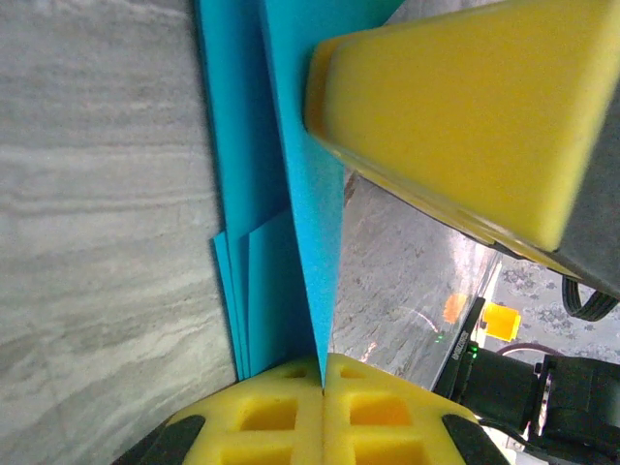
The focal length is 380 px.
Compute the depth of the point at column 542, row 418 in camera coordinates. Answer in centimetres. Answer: Roughly 30.7 centimetres.
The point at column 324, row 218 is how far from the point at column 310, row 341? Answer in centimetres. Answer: 3.0 centimetres or so.
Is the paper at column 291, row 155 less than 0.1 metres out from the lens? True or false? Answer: True.
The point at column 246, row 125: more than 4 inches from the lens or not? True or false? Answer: False.
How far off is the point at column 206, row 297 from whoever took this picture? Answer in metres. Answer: About 0.065 metres.
